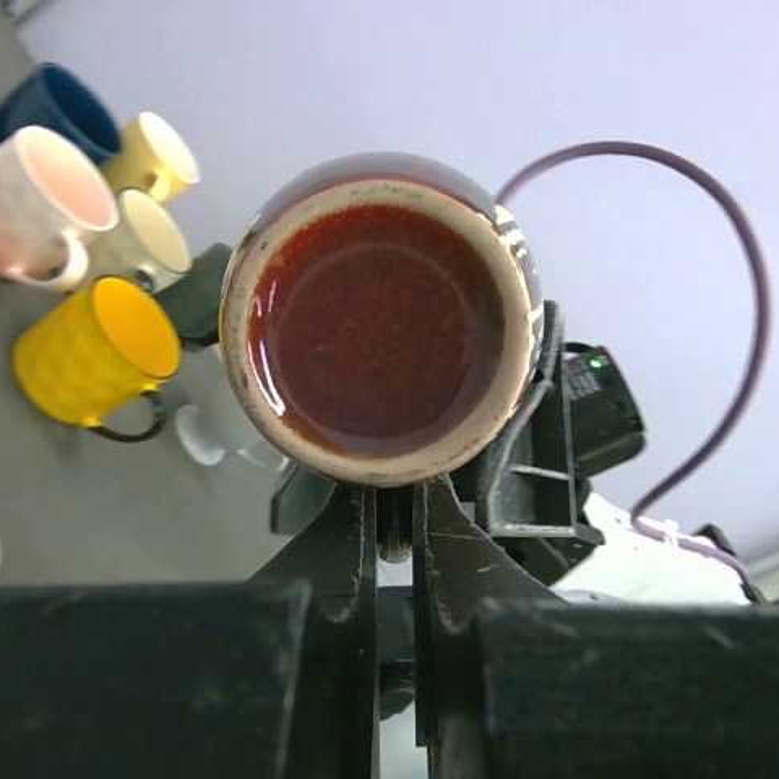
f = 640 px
If I want to set a napkin beside the handle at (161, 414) on the side facing the brown mug at (380, 301), which side of the handle is that in the image, left or right?
Answer:
right
If this photo were turned upside down, would the handle show up to the left or right of the brown mug at (380, 301)?
Answer:
right
Turning the photo upside down by spinning it 180 degrees, on which side would the yellow mug at (103, 352) appear, left or right?
Answer:
right
